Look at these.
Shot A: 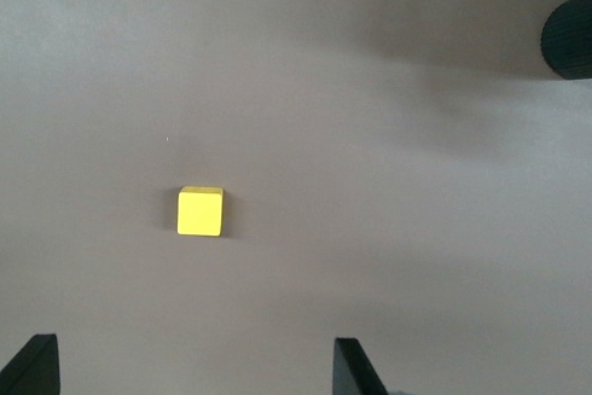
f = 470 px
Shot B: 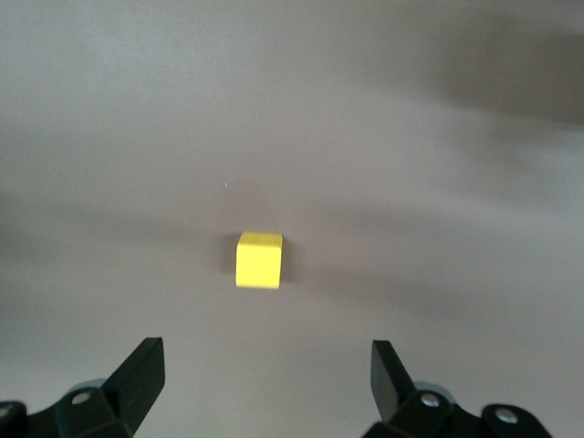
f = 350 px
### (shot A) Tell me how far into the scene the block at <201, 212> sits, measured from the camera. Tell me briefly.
Roughly 53.8 cm.

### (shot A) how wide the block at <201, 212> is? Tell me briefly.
I'd estimate 5.4 cm.

